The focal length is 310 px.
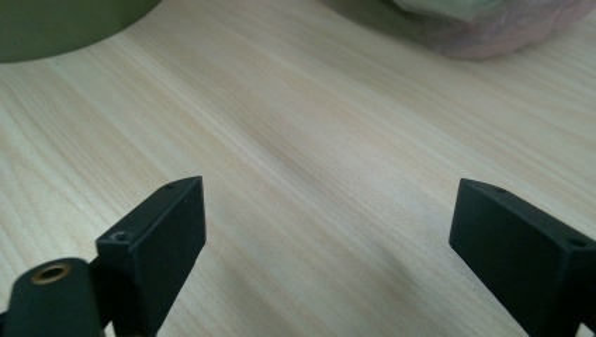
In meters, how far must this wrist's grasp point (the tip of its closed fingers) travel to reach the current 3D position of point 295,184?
0.024

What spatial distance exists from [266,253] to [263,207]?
0.064ft

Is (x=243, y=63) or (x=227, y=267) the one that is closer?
(x=227, y=267)

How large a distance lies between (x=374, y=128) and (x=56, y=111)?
157 mm

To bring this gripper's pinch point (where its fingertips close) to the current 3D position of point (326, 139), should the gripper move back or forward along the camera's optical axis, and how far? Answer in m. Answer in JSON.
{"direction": "forward", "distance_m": 0.033}

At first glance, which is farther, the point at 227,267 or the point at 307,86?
the point at 307,86

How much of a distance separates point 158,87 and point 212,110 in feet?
0.110

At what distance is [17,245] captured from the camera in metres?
0.119

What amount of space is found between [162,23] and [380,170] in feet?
0.501

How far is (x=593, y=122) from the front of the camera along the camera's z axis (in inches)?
6.02

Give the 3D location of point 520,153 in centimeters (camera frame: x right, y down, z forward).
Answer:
(10.5, -0.7, 14.3)

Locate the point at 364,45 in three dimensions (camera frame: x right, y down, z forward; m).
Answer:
(0.039, -0.071, 0.177)

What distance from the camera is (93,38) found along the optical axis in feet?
0.554

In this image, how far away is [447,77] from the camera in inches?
6.61

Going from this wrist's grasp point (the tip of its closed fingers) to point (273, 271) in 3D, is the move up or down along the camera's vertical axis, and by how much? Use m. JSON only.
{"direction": "down", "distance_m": 0.033}

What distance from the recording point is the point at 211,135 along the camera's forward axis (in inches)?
5.72

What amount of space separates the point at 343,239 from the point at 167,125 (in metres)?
0.098

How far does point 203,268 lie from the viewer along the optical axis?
11.7cm

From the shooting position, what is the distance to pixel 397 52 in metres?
0.176

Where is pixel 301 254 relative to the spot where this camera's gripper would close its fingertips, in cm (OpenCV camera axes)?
(-0.7, 2.8, 0.8)

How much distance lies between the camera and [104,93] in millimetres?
156

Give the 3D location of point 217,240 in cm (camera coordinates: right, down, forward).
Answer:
(-3.2, 2.9, 12.3)

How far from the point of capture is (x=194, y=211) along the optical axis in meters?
0.083

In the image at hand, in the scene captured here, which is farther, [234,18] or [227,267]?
[234,18]
